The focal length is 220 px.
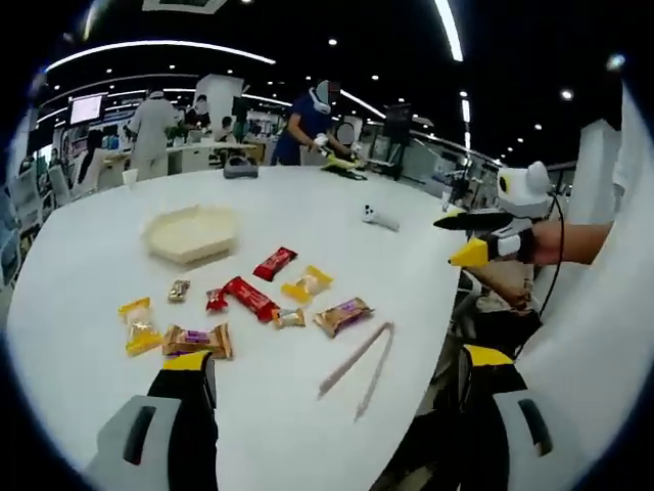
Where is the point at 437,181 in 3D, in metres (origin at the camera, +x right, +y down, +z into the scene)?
(2.669, -1.774, 4.822)

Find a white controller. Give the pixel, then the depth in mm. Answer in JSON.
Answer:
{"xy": [378, 216], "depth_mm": 653}

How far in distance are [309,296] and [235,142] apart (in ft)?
14.012

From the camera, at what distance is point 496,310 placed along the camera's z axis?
0.744 metres

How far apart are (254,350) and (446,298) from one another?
0.355 m

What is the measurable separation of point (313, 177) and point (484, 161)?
206.17 inches

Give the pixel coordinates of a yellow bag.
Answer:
[136,324]

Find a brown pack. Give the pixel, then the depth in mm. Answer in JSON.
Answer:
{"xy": [342, 315], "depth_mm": 272}

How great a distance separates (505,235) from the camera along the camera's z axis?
194 mm

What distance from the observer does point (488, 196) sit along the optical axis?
4146 mm

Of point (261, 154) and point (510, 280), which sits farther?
point (261, 154)

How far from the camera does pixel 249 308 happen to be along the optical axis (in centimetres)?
26.1

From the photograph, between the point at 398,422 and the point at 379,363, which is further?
the point at 379,363

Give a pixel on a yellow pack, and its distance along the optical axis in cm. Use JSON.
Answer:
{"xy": [309, 283], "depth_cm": 31.4}

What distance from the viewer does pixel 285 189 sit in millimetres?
822

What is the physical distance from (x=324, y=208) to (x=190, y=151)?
2491 mm

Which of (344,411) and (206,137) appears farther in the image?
(206,137)

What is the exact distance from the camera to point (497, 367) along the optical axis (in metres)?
0.066

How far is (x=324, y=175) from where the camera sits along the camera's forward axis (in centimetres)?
129.7

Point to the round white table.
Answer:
[82,256]

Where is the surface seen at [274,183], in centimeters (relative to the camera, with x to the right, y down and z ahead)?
(-25.1, -29.3, 88.0)

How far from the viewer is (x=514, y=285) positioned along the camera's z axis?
744 millimetres

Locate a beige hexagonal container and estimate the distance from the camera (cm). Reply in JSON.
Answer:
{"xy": [191, 233], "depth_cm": 38.1}
